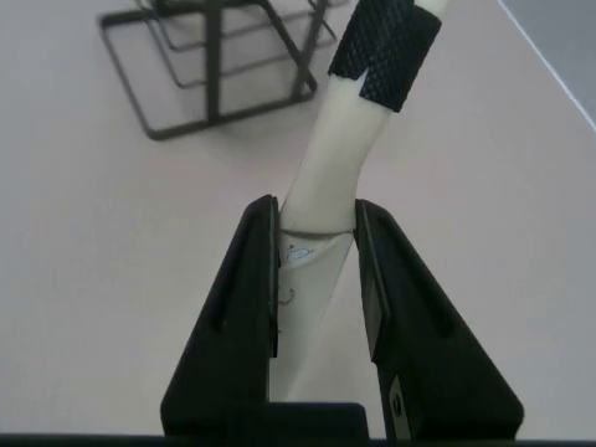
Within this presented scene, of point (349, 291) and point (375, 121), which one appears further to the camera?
point (349, 291)

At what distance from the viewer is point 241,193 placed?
0.317 meters

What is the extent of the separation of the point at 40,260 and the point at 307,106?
0.796ft

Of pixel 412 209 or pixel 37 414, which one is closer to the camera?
pixel 37 414

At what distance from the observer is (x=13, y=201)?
273 millimetres

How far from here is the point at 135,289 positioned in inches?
10.71

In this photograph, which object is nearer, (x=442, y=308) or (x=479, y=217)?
(x=442, y=308)

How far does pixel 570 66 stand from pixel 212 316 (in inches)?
20.54

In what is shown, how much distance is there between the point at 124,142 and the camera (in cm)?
30.9

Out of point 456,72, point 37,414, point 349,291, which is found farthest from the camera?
point 456,72

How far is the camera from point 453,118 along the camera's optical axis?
409 millimetres

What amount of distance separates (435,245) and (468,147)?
0.118 meters

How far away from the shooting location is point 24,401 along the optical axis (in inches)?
9.21

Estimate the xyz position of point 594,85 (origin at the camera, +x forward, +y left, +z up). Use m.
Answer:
(0.437, -0.314, 0.147)

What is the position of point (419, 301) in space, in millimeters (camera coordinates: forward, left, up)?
(84, -25, -16)

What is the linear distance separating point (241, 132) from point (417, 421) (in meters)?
0.298

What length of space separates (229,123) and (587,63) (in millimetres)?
386

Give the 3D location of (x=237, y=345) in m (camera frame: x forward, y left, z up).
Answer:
(0.073, 0.011, -0.022)

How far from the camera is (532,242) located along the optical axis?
37.5cm

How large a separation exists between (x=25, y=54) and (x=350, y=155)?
334mm

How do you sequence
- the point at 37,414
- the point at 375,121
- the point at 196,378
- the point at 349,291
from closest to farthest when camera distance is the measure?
1. the point at 196,378
2. the point at 375,121
3. the point at 37,414
4. the point at 349,291

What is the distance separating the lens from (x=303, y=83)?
0.360 meters

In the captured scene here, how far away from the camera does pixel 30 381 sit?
0.781 feet
